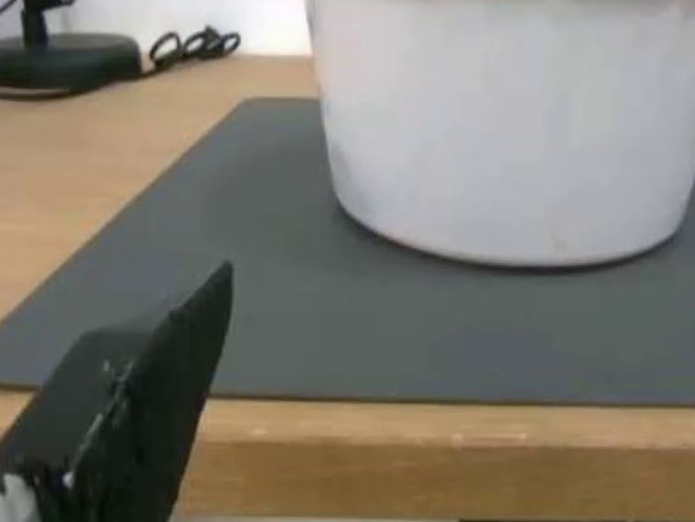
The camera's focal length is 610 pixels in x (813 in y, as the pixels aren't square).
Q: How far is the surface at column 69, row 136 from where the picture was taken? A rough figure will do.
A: 19 in
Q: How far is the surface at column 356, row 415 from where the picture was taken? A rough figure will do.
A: 8 in
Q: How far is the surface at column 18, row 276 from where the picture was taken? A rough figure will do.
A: 12 in
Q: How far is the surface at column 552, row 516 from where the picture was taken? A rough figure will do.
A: 8 in
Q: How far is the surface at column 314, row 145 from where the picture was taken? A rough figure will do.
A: 18 in
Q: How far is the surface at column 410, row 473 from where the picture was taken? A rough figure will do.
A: 8 in
